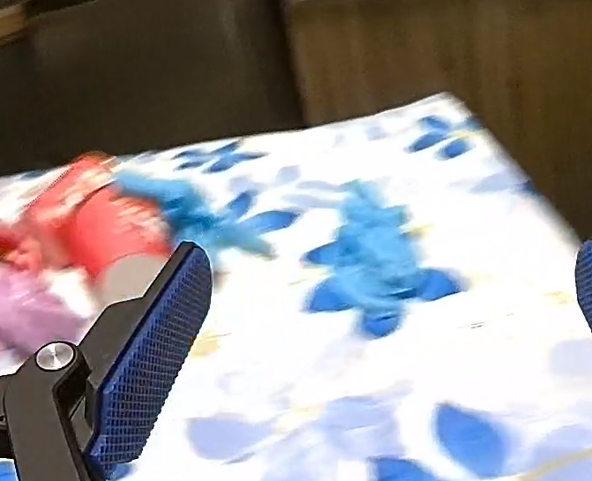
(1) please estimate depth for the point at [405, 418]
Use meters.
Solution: 0.228 meters
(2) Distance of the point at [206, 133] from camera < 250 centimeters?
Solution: yep
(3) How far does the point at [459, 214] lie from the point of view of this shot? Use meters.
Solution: 0.369 meters
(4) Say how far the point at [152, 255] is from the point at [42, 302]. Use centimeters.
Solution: 7.4 centimeters
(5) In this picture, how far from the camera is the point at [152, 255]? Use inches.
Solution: 11.7 inches
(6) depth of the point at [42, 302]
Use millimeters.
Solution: 289 millimeters
